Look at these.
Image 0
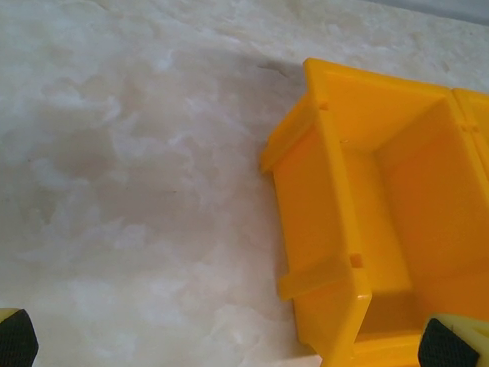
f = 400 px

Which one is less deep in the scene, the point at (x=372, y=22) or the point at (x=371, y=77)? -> the point at (x=371, y=77)
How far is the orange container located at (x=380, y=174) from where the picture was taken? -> 0.325 metres
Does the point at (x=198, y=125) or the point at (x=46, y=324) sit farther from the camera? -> the point at (x=198, y=125)
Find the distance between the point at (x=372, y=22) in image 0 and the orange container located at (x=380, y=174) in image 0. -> 0.199 metres
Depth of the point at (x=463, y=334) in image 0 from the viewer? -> 0.081 metres
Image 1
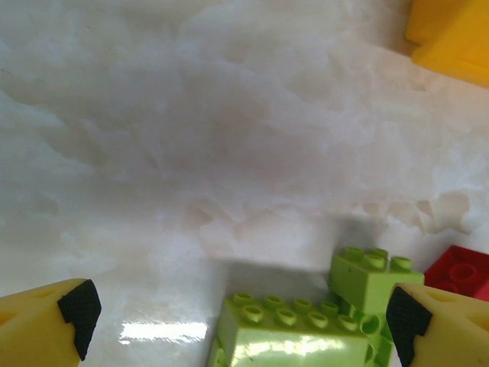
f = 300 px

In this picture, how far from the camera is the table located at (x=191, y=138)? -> 0.144 metres
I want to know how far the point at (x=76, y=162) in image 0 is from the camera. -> 0.237 metres
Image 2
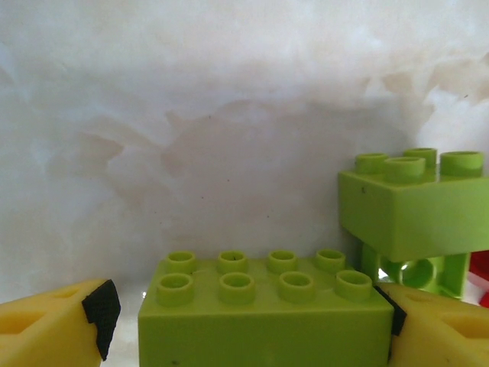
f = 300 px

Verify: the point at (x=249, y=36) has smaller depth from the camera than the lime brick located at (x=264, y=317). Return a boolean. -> false
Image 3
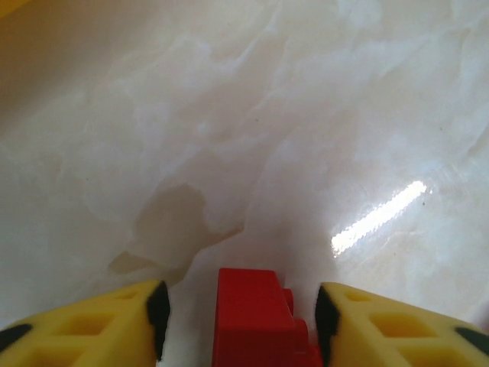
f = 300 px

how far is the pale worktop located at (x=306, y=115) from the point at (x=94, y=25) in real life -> 0.068 metres
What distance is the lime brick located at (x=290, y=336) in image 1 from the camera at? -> 0.130 metres
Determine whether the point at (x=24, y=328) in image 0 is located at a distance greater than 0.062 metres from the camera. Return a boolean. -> true
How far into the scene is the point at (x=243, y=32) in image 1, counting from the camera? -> 0.147 metres
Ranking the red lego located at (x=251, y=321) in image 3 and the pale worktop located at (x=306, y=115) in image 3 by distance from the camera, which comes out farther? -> the pale worktop
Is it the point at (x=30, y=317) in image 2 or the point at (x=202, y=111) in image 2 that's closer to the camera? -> the point at (x=30, y=317) in image 2
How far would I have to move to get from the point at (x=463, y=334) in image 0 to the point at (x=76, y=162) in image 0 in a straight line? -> 0.219 metres
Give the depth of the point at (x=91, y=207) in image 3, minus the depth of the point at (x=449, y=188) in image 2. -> 0.024 metres
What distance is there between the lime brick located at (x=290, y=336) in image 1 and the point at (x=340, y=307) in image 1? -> 0.044 metres
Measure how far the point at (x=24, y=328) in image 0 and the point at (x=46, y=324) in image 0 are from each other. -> 0.122 metres
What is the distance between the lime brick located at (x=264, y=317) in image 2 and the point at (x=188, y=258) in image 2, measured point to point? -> 0.034 metres
